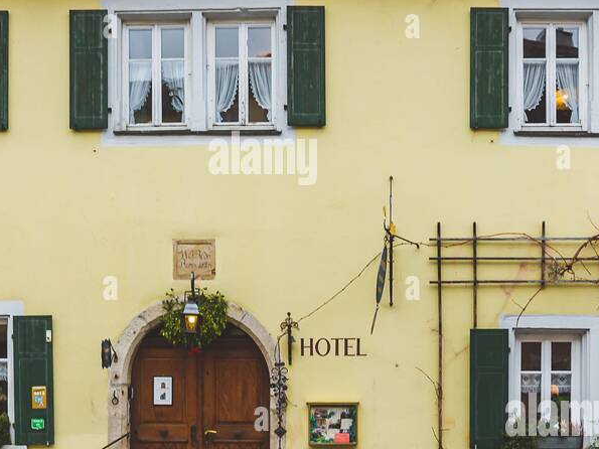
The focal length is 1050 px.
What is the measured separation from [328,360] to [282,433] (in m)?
0.95

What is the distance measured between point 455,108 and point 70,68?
14.2 feet

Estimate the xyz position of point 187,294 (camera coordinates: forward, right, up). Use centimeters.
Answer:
(1162, -124, -77)

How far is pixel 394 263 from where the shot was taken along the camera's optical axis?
11.7 m

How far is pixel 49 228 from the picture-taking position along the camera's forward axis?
11669mm

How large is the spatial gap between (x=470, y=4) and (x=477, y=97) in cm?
107

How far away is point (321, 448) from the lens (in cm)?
1167

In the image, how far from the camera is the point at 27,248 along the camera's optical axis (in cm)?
1166

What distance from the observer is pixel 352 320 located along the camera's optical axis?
11.7m

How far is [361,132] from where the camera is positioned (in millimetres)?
11757

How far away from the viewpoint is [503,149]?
38.6 feet

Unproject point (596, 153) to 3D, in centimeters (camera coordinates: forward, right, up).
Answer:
(1180, 330, 79)

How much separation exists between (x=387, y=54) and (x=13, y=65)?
422 cm

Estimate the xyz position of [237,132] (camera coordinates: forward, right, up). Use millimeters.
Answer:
(11731, -701, 1032)

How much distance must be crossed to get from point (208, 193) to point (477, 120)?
3.09 meters

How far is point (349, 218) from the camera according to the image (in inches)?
461

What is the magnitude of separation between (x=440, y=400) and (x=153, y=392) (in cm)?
322

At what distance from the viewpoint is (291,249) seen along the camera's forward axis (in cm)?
1171
